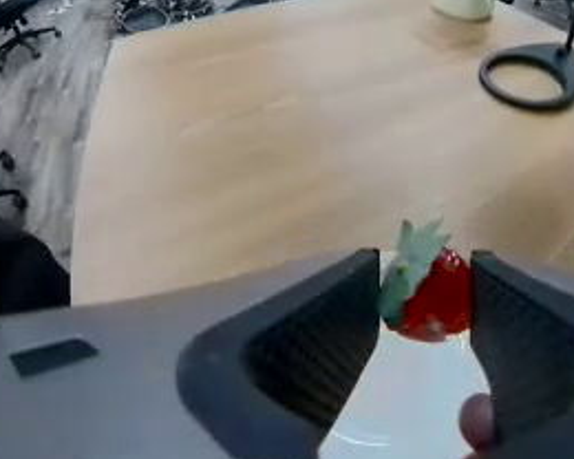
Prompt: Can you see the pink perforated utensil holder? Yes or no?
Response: no

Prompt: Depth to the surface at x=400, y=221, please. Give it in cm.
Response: 28.2 cm

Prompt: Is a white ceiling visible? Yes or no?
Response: no

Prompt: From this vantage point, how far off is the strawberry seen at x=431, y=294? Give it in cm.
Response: 11.2 cm

